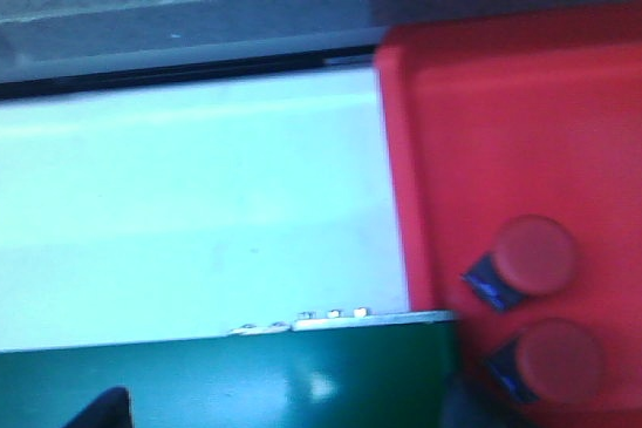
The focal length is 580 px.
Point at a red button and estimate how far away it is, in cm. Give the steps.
Position in the image: (533, 252)
Edge pixels: (491, 255), (575, 255)
Span in the image = 575 - 491 = 84 px
Physical span ~ 3.7 cm
Distance = focal length * physical span / span in the image = 580 * 3.7 / 84 = 25.5 cm
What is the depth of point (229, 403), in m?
0.280
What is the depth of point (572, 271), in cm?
26.7
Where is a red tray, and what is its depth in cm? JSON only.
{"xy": [520, 114], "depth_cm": 35.9}
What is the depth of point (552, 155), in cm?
35.2
